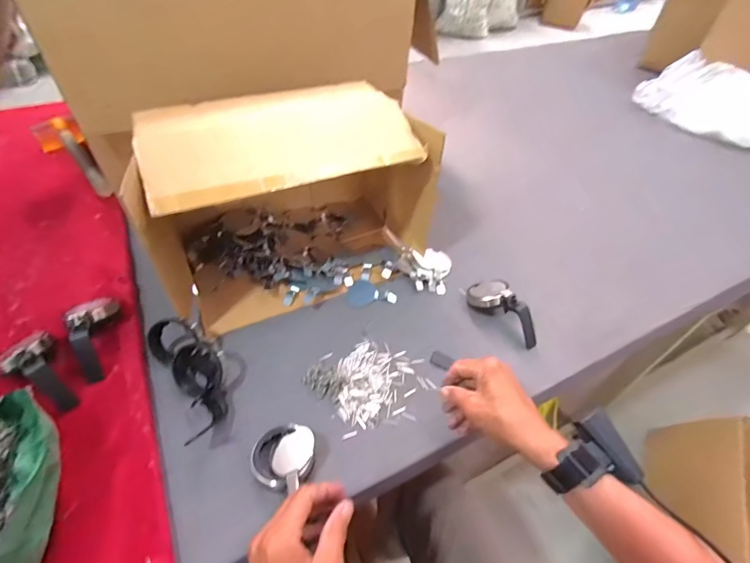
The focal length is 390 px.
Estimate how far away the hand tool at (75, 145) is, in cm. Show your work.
Edges: (54, 116), (102, 197)
Real size across the view ≈ 19.3 cm
Apparent size = sqrt((102 - 54)^2 + (197 - 116)^2) = 94 px
Distance from the camera = focal length * real size / apparent size = 390 * 19.3 / 94 = 80.1 cm
